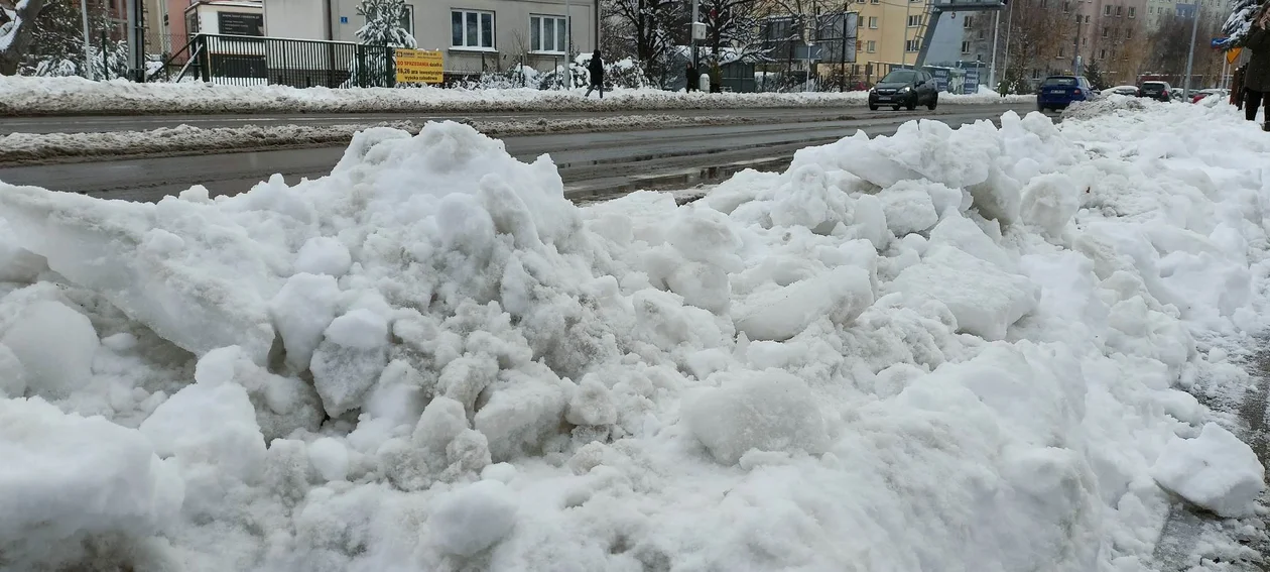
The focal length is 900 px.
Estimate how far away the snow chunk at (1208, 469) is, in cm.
275.0
